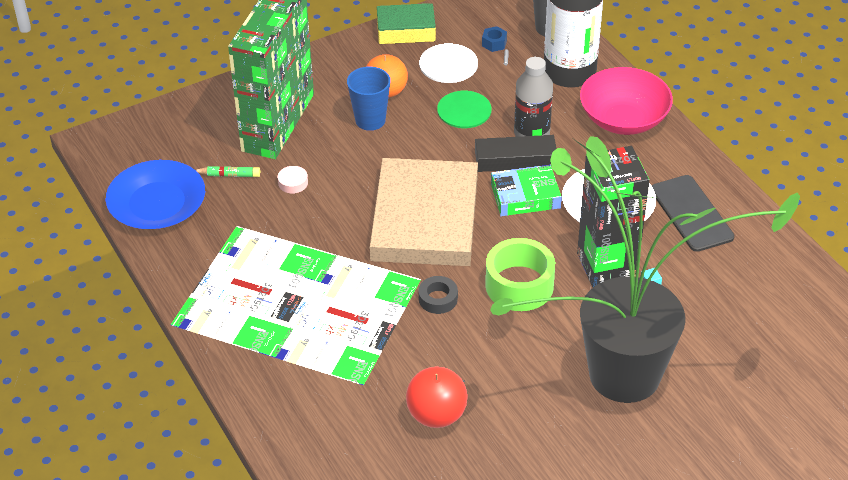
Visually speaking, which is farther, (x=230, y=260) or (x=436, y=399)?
(x=230, y=260)

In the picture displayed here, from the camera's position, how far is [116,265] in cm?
330.7

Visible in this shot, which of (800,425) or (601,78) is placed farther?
(601,78)

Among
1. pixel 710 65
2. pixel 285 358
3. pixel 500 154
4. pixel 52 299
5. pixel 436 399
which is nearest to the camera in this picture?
pixel 436 399

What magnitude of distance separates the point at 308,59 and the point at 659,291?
73.2 cm

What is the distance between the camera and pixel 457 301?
88.96 inches

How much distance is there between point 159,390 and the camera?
3.076 m

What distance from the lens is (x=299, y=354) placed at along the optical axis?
2.194 meters

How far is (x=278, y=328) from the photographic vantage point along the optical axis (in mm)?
2227

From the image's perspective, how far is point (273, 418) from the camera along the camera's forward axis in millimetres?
2118

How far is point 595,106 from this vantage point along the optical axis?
2.531 meters

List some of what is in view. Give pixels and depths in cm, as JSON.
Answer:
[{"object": "box", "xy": [271, 74], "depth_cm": 236.2}, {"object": "bottle", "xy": [533, 100], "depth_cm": 242.4}]

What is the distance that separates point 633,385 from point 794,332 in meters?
0.278

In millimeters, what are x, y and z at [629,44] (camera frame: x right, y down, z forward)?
(493, -469, 3796)

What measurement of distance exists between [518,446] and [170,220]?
0.649 m

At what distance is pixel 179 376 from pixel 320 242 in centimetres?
86.4

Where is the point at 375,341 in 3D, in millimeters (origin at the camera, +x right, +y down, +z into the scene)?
(-68, 142, 2209)

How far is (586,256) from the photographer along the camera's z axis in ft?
7.464
